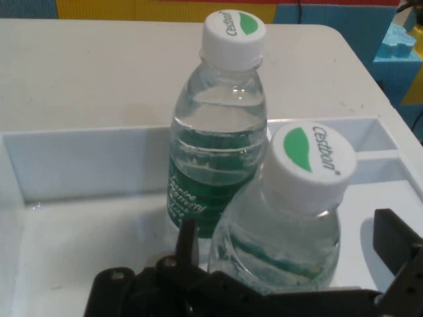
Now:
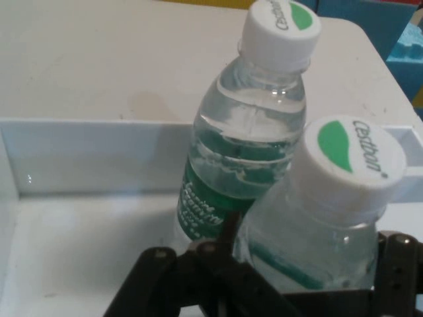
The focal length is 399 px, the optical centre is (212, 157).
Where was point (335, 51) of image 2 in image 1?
[313, 54]
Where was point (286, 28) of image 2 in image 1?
[235, 33]
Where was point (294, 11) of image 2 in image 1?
[242, 19]
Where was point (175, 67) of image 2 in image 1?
[163, 80]
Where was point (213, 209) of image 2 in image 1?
[195, 197]
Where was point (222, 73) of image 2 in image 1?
[191, 77]
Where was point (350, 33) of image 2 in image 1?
[328, 37]
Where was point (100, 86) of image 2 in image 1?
[95, 102]
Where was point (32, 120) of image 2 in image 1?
[32, 132]
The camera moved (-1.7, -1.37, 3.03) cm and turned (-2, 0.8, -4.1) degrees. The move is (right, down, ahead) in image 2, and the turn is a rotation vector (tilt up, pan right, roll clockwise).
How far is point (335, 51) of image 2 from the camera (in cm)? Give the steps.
In image 1: (313, 54)
Lens distortion: small
With the camera's turn undone = (313, 54) rotated by (2, -0.8, 4.1) degrees = (316, 47)
Disparity in x = 316 − 335 = -19 px
Pixels from centre = 316 − 212 = 104 px
Depth = (focal length × move right − pixels from centre × move ahead) / disparity = (399 × (-1.7) − 104 × 3.03) / (-19) = (-678.3 − 315.12) / (-19) = -993.42 / (-19) = 52.3 cm
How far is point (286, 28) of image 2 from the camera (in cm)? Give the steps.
In image 1: (235, 33)
Lens distortion: small
With the camera's turn undone = (235, 33) rotated by (2, -0.8, 4.1) degrees = (239, 19)
Disparity in x = 239 − 286 = -47 px
Pixels from centre = 239 − 212 = 27 px
Depth = (focal length × move right − pixels from centre × move ahead) / disparity = (399 × (-1.7) − 27 × 3.03) / (-47) = (-678.3 − 81.81) / (-47) = -760.11 / (-47) = 16.2 cm
